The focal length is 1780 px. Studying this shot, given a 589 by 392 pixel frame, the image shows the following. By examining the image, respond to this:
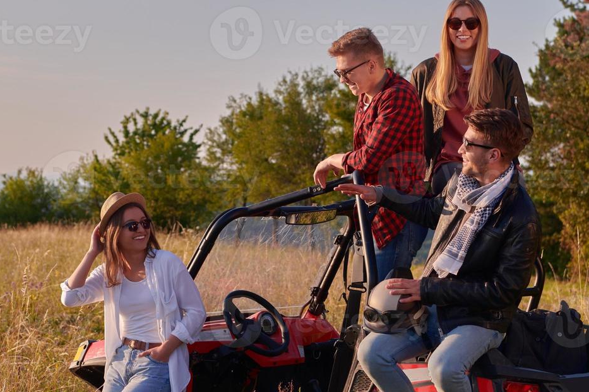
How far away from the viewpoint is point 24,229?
157 feet

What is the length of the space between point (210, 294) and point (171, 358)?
179 cm

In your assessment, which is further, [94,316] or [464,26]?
[94,316]

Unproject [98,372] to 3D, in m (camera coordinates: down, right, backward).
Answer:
(0.97, -1.07, -9.70)

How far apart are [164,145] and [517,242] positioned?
7046 cm

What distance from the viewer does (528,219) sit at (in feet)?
23.0

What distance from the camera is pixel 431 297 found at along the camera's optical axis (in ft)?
22.9

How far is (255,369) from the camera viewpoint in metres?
9.65

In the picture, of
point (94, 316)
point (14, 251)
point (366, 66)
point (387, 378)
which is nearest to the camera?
point (387, 378)

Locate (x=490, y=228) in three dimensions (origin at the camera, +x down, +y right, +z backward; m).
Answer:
(0.13, 0.78, -7.02)

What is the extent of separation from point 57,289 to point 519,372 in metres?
14.1

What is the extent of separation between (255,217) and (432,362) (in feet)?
9.47

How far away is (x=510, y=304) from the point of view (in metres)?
6.95

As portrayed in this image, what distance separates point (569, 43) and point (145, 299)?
64236mm

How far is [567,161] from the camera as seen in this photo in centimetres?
6778

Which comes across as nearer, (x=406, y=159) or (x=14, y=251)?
(x=406, y=159)

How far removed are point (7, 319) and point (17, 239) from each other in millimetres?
18547

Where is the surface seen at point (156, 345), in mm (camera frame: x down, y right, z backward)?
(734, -674, -8689)

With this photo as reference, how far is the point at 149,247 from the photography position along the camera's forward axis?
8.92 meters

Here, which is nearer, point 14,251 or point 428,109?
point 428,109

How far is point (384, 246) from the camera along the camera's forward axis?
868 centimetres

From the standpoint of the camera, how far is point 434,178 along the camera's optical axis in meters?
9.35

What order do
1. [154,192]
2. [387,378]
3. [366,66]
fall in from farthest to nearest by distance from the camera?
1. [154,192]
2. [366,66]
3. [387,378]
